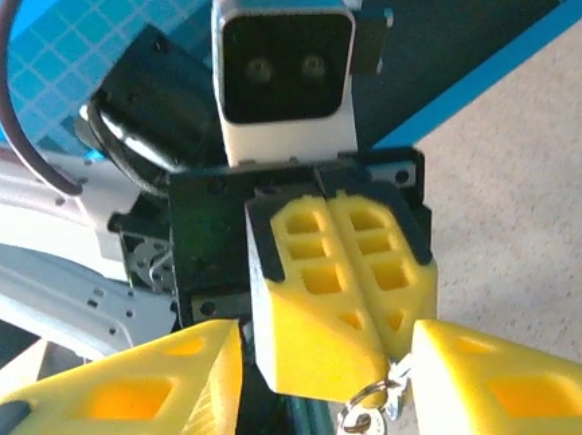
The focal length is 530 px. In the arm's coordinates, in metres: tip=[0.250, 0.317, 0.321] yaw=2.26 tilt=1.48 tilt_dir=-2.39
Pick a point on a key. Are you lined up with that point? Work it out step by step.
Key: pixel (394, 394)
Spot straight below the gripper: below the picture
Gap right in the picture ≈ -0.006 m
Gap up in the picture ≈ 0.013 m
Picture right, in the arm's axes = (cos(yaw), sin(yaw)) = (cos(2.26), sin(2.26)) = (-0.636, 0.772)
Picture up, in the arm's axes = (-sin(yaw), cos(yaw)) = (-0.772, -0.636)
Move = gap right × picture right + gap up × picture up = -0.006 × (-0.636, 0.772) + 0.013 × (-0.772, -0.636) = (-0.006, -0.013) m
Target = tip + move = (0.250, 0.317) + (-0.006, -0.013) = (0.244, 0.304) m
Length of the move = √((-0.006)² + (-0.013)²) = 0.014 m
Lined up (within 0.02 m)? 0.014 < 0.02, so yes
